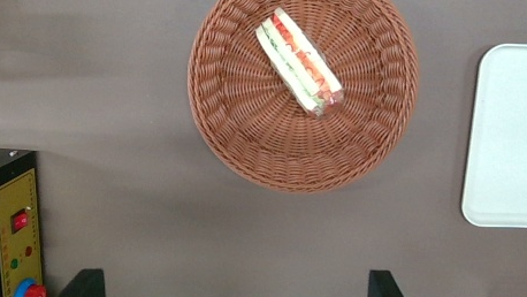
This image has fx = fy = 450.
<question>If claim one is that the basket at <363, 128> is narrower than the sandwich at <299, 65> and claim two is that the basket at <363, 128> is wider than the sandwich at <299, 65>, which is mistaken, claim two or claim one?</question>
<answer>claim one</answer>
<question>If you could just squeeze the basket at <363, 128> through an opening, would the sandwich at <299, 65> make it through that same opening?</question>
<answer>yes</answer>
